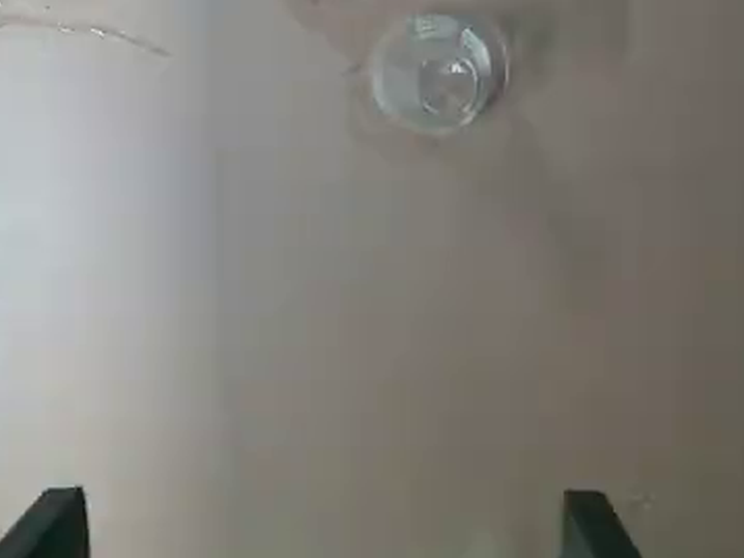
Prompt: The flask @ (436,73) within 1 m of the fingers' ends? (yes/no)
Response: Yes.

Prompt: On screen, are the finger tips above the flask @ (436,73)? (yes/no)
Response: No.

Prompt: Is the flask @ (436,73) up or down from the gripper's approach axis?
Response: Up.

